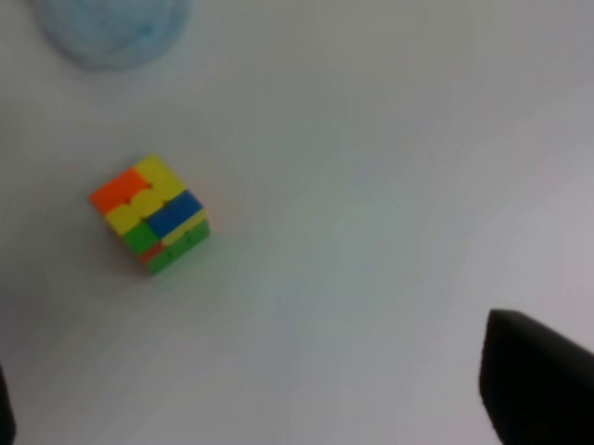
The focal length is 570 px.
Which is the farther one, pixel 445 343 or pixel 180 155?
pixel 180 155

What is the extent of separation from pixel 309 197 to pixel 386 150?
79 mm

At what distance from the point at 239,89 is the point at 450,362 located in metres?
0.281

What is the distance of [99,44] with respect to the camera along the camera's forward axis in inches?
16.99

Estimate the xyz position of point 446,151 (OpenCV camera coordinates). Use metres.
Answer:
(0.122, -0.070, 0.483)

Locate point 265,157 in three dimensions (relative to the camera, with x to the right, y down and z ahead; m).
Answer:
(-0.030, -0.064, 0.469)

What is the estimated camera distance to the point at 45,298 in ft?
1.369

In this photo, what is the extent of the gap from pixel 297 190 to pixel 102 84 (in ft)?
0.616

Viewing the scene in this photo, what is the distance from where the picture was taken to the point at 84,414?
1.288ft

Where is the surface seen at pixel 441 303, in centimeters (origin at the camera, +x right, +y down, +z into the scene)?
(10.6, 5.3, 43.7)

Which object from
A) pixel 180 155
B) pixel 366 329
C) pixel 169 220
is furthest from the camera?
pixel 180 155

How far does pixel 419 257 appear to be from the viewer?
448 millimetres

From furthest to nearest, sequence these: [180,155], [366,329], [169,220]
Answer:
[180,155] → [366,329] → [169,220]

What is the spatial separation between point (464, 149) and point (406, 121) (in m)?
0.054

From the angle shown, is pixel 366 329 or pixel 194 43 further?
pixel 194 43

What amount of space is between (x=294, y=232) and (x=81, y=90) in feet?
0.708

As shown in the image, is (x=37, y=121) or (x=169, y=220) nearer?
(x=169, y=220)

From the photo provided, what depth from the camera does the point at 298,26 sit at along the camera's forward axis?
0.517 meters

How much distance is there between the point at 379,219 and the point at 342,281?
0.061 meters

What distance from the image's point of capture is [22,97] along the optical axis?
18.55 inches

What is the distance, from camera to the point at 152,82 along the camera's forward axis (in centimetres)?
48.6

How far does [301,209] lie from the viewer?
1.494 ft

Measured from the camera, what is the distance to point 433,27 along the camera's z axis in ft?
1.730
